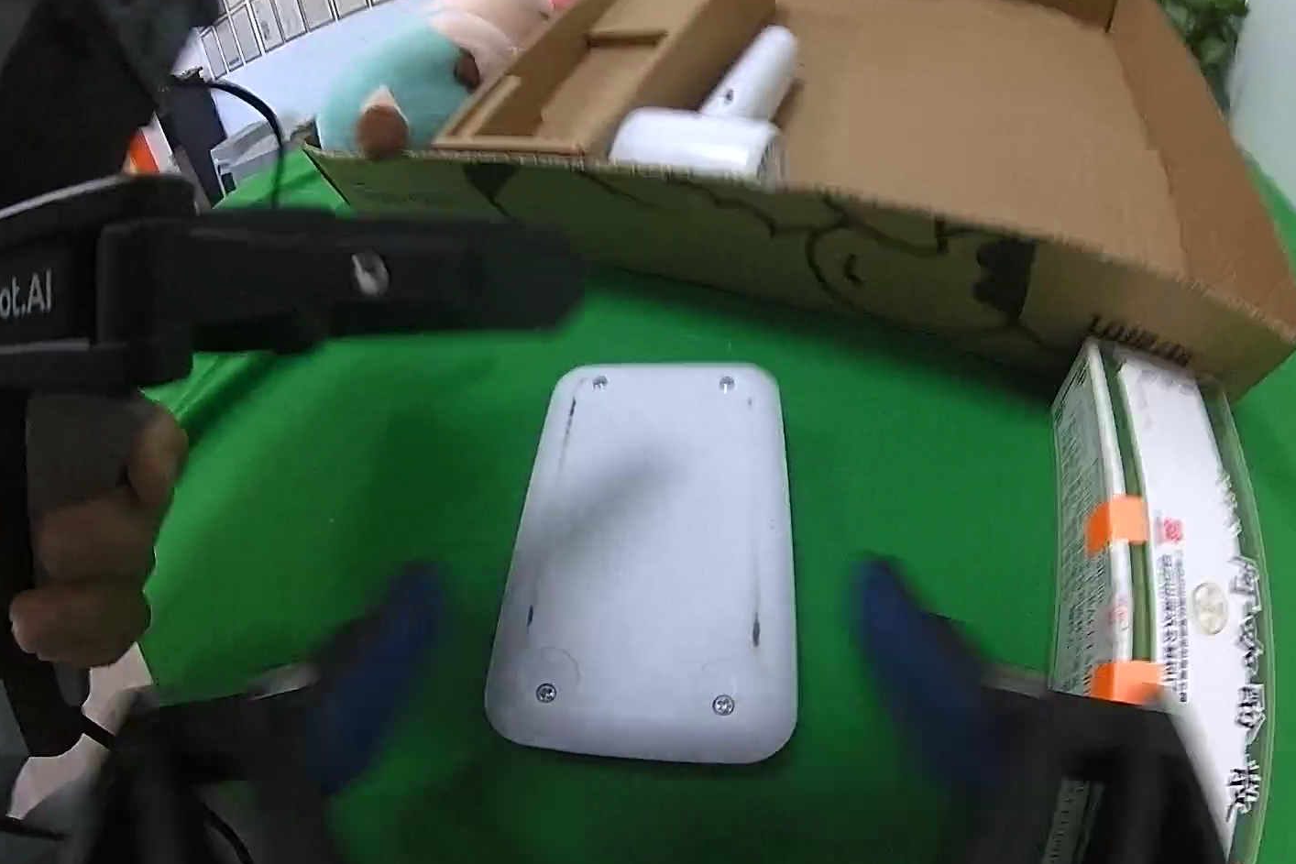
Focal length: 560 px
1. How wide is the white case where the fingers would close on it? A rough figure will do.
5 centimetres.
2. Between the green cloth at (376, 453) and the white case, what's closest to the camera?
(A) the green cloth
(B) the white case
B
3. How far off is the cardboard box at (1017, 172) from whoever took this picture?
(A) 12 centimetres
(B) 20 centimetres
B
